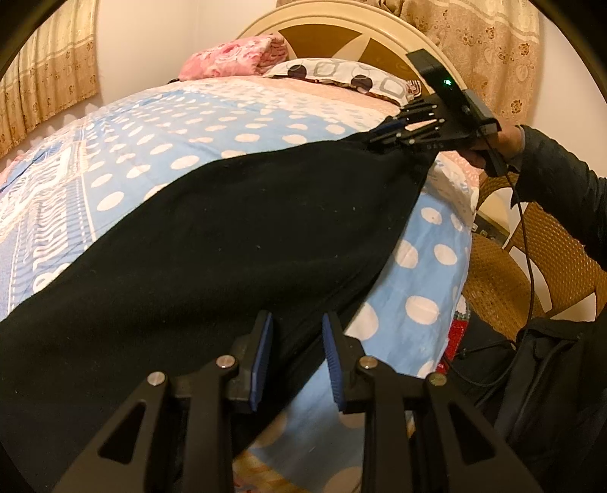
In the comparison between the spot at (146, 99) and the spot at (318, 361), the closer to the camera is the spot at (318, 361).
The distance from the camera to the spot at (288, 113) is 369 millimeters.
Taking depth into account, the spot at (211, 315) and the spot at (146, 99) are 938 millimeters apart.
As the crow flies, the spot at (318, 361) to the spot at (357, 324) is 39 millimeters.
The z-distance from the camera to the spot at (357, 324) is 143 millimeters.
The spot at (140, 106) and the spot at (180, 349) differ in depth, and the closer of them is the spot at (180, 349).
